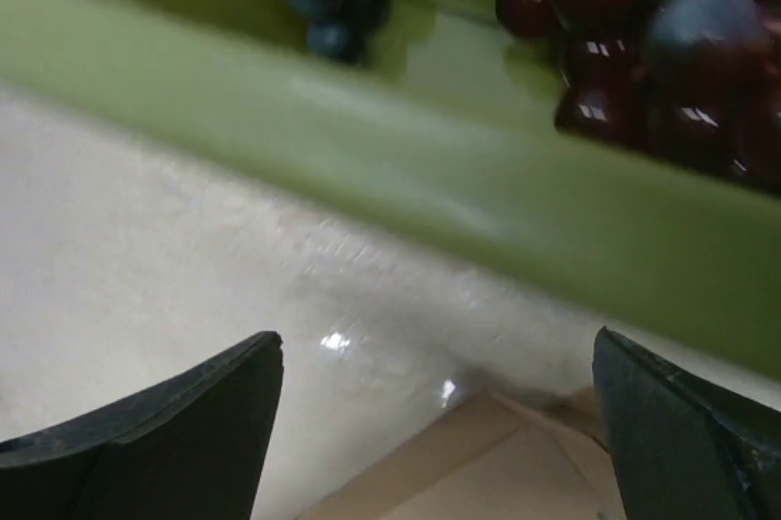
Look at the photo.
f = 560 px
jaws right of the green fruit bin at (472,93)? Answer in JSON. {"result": false}
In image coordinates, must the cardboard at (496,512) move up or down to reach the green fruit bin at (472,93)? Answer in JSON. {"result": "up"}
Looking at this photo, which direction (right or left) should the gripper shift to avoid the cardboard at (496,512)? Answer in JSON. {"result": "left"}
